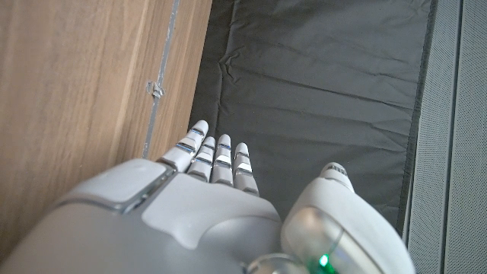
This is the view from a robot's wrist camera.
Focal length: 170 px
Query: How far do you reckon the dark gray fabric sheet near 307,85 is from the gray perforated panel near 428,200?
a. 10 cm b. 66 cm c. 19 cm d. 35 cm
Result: b.
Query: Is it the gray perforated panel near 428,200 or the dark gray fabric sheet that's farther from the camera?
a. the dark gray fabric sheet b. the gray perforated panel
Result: b.
